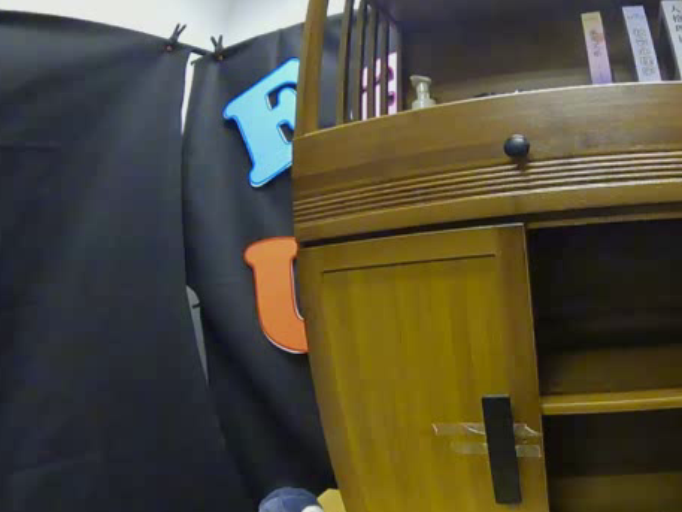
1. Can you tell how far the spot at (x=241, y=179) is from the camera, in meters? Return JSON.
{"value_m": 1.176}
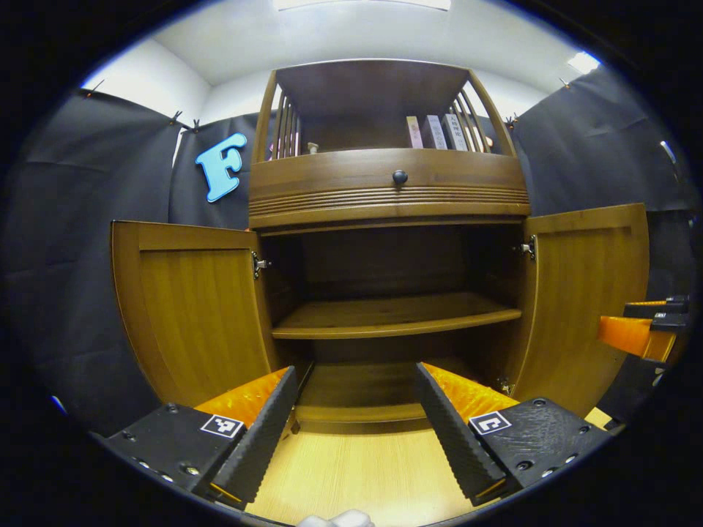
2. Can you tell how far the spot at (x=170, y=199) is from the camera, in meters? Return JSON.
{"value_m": 0.767}
